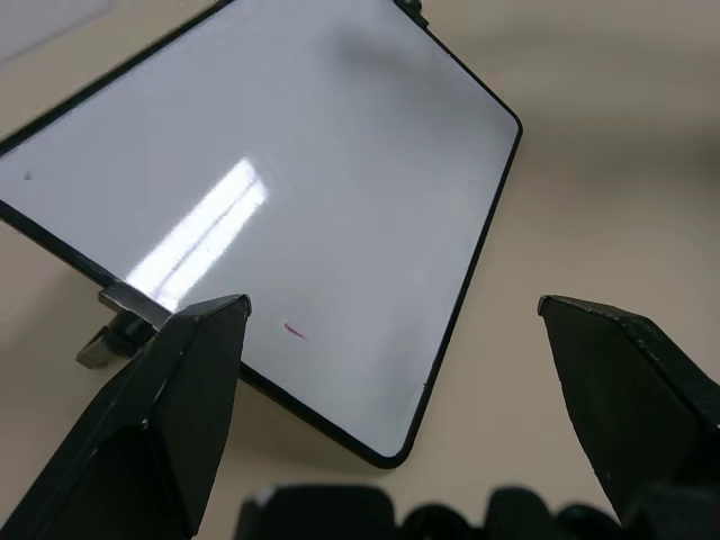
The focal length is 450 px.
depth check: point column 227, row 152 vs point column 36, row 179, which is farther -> Point column 227, row 152
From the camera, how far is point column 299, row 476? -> 19.2 cm
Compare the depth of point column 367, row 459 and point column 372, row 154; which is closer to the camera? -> Point column 367, row 459
